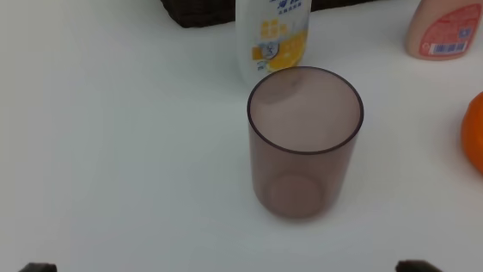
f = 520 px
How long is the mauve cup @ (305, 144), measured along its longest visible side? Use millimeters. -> 109
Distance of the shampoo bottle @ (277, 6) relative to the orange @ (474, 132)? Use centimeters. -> 17.2
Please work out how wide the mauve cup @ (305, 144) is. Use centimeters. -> 6.5
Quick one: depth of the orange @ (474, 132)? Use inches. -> 15.2
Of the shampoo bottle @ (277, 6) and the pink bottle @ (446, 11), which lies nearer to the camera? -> shampoo bottle
